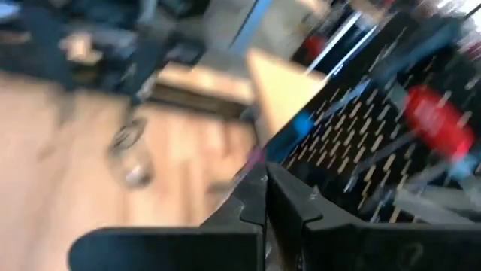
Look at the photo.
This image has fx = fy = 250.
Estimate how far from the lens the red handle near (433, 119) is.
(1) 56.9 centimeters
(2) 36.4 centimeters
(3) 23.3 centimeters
(3)
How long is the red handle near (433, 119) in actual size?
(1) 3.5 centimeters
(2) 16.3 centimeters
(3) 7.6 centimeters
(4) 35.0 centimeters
(3)
